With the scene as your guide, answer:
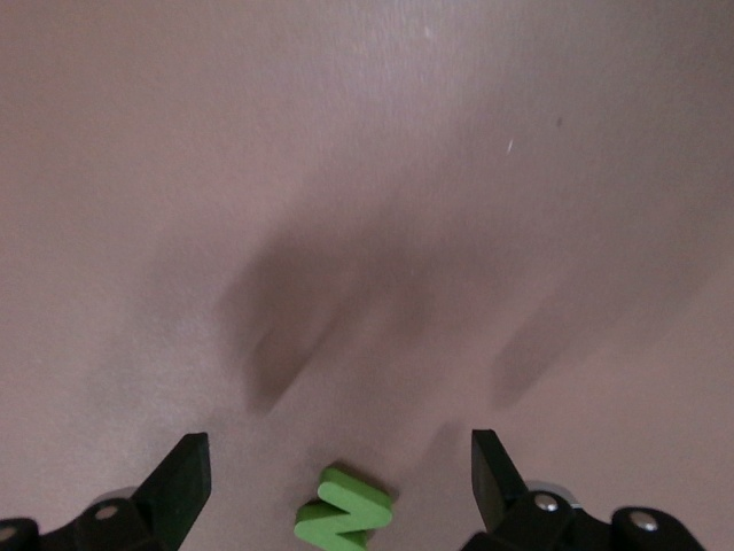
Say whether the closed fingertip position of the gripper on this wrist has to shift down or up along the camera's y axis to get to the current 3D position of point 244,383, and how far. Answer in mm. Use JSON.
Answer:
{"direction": "up", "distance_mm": 19}

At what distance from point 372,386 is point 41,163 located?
0.140m

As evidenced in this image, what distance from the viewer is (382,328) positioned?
0.536ft

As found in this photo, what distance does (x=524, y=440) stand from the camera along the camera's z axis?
174 mm

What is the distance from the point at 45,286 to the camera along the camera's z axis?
0.524ft

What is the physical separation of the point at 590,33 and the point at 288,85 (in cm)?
9.9

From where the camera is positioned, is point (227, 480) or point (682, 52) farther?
point (227, 480)

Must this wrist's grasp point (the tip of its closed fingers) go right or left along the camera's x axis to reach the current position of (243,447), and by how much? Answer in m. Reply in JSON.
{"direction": "left", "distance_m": 0.039}

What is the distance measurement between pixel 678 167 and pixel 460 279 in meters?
0.083

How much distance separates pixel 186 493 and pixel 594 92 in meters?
0.180

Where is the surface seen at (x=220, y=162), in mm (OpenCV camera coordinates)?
(-50, -39, 150)

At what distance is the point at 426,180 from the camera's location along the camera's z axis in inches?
5.97

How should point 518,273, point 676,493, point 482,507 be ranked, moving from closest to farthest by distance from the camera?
1. point 482,507
2. point 518,273
3. point 676,493

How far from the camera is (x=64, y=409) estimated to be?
6.71 inches

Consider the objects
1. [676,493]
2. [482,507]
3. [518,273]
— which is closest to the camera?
[482,507]

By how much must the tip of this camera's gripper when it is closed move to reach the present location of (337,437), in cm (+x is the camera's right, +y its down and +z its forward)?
(-0.2, 0.3, 1.0)

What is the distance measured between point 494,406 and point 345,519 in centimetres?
7.3

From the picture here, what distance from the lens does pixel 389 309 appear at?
16.2 centimetres

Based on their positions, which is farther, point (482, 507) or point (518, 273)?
point (518, 273)

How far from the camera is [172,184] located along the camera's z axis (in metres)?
0.152

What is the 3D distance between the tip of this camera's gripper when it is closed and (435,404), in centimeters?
3.8

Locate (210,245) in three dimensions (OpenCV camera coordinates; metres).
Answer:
(-0.056, -0.011, 0.156)

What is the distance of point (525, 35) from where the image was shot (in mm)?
141

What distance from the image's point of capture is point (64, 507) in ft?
0.592

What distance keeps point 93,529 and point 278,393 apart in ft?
0.254

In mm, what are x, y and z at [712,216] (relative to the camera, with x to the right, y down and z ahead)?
(121, -21, 154)
